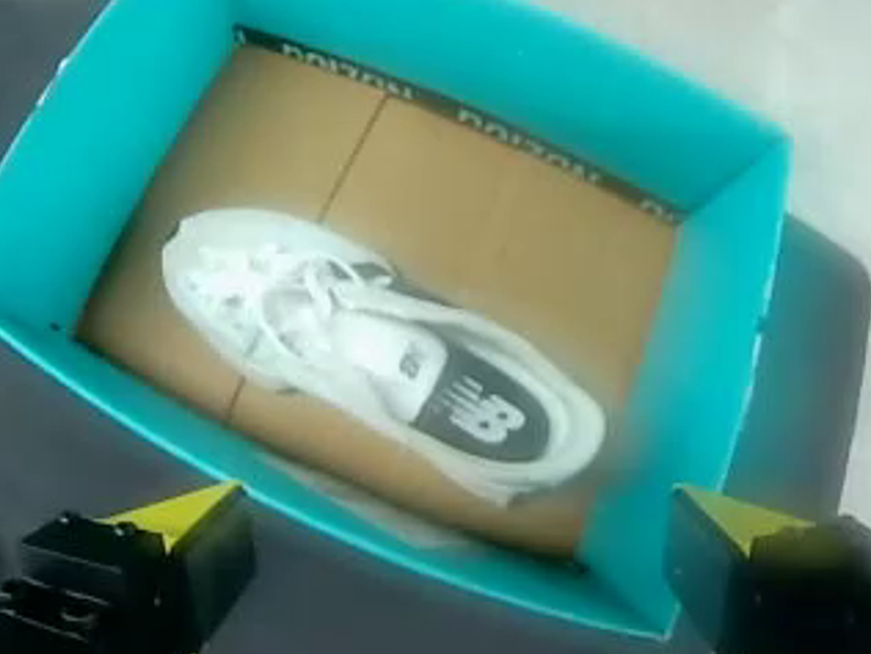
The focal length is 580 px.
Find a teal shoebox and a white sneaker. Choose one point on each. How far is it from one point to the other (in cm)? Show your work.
Teal shoebox: pixel (464, 42), depth ≈ 34.9 cm
White sneaker: pixel (310, 315), depth ≈ 30.8 cm
Difference in the image plane ≈ 18.9 cm
Depth difference = 34.9 - 30.8 = 4.1 cm
Total distance = √(difference in the image plane² + depth difference²) = √(18.9² + 4.1²) = 19.3 cm
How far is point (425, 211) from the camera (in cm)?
42.0
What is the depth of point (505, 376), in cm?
35.0
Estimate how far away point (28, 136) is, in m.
0.247
